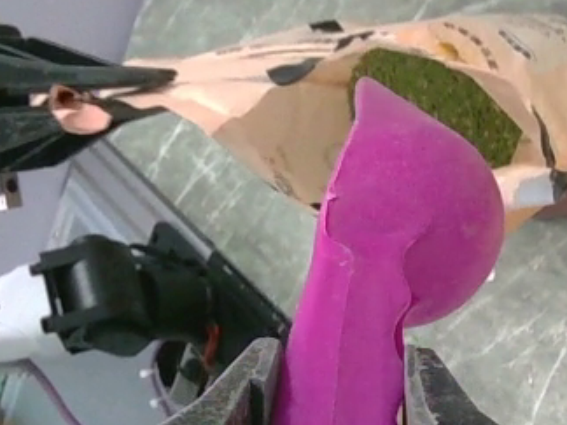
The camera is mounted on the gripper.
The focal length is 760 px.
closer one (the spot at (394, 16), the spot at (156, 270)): The spot at (394, 16)
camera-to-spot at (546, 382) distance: 45.0 cm
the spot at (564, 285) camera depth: 44.8 cm
